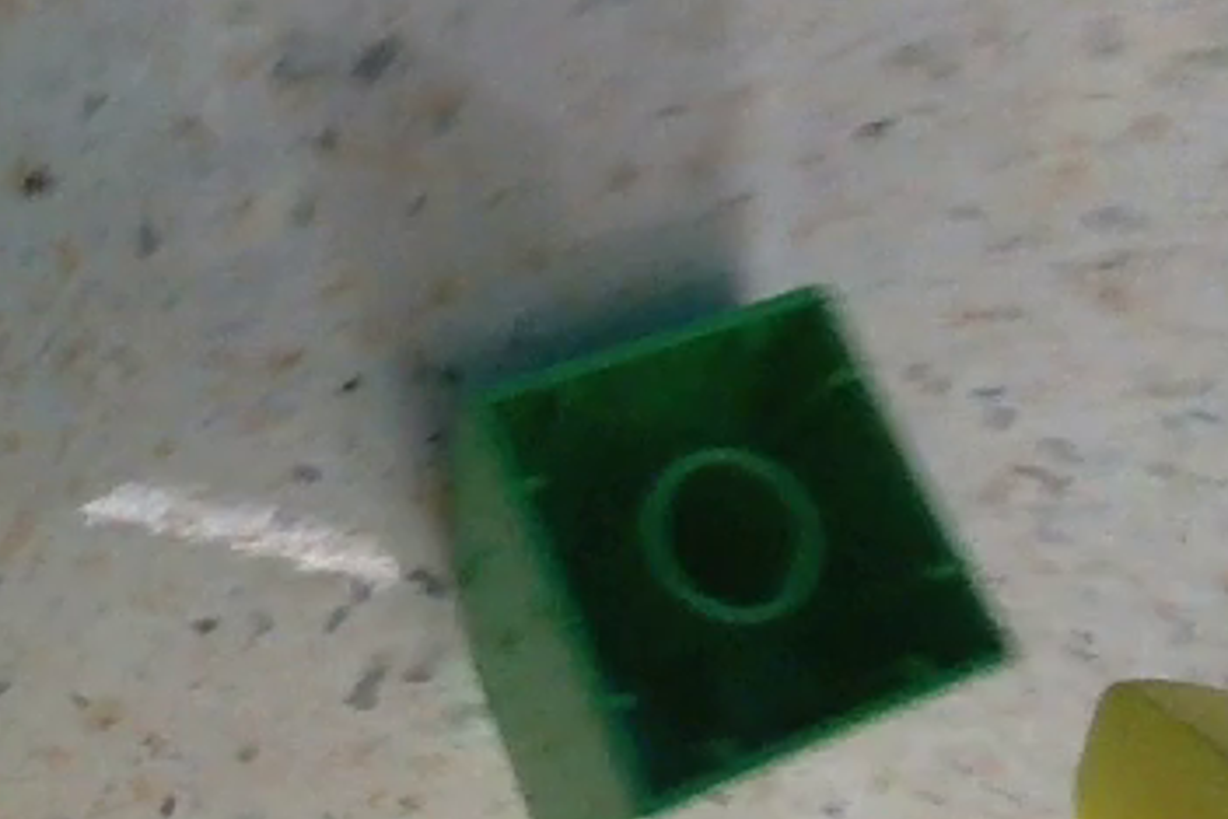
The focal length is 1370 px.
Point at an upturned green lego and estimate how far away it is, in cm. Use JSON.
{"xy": [725, 547], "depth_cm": 10.6}
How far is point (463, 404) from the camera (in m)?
0.111
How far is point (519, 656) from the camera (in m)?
0.104
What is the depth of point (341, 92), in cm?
9.9
